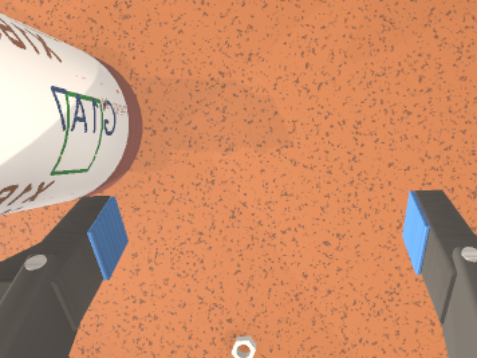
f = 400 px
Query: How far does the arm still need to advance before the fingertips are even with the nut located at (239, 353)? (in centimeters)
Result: 1.1 cm
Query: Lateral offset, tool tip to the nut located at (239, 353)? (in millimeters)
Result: Left: 16 mm
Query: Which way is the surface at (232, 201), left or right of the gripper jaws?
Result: Left
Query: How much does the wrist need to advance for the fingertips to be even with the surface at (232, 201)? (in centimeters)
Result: 4.7 cm
